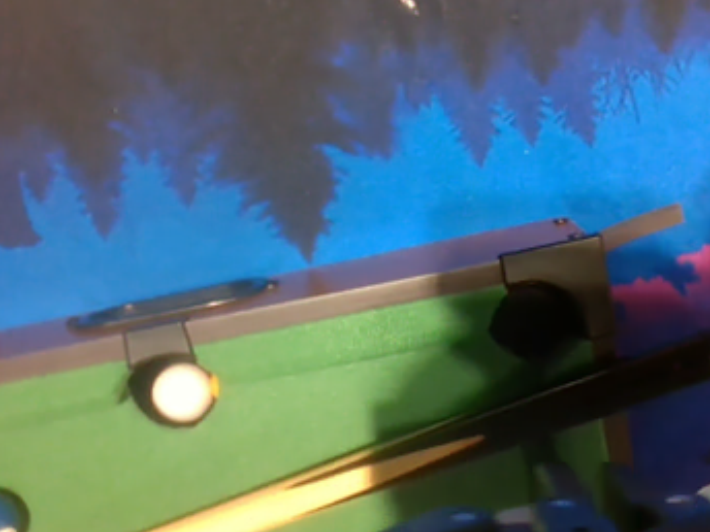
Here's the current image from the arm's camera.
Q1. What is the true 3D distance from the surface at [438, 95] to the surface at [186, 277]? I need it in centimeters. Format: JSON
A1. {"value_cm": 13.9}

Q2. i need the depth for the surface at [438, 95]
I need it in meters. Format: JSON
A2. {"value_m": 0.406}

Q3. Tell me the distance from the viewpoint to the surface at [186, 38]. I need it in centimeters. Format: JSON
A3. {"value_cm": 40.9}

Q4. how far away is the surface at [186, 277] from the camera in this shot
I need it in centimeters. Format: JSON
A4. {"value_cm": 42.8}

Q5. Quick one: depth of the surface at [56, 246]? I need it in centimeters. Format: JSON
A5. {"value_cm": 43.0}

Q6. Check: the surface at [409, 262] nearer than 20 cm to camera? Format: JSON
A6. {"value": false}

